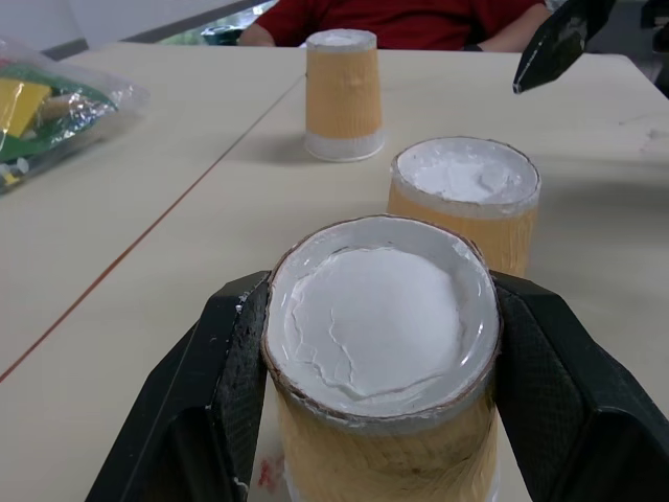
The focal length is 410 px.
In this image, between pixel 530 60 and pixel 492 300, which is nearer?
pixel 492 300

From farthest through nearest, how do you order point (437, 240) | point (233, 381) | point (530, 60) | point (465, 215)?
point (530, 60), point (465, 215), point (437, 240), point (233, 381)

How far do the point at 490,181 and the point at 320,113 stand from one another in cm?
19.2

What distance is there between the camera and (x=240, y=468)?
0.230 ft

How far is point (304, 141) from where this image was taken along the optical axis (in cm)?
34.0

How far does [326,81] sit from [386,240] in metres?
0.226

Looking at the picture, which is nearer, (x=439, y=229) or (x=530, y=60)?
(x=439, y=229)

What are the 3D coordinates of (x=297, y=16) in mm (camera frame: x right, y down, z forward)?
(-83, -537, 933)

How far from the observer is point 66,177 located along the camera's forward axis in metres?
0.316

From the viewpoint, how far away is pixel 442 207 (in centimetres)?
13.6

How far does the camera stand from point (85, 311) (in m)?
0.210

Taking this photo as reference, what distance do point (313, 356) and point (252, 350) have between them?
0.012 meters

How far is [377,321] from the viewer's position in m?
0.086

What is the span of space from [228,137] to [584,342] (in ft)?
1.138

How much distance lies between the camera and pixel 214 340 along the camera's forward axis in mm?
71

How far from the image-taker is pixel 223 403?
0.064 metres

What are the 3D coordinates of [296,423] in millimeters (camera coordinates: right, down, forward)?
(-7, 34, 81)

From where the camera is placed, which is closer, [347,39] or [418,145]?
[418,145]

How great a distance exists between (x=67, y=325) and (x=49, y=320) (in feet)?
0.037

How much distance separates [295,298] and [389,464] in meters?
0.038

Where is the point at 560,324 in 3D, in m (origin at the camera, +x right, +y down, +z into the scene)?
(0.039, 0.013, 0.070)

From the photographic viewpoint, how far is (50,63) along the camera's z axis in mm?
357

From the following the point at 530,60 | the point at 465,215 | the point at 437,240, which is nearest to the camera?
the point at 437,240
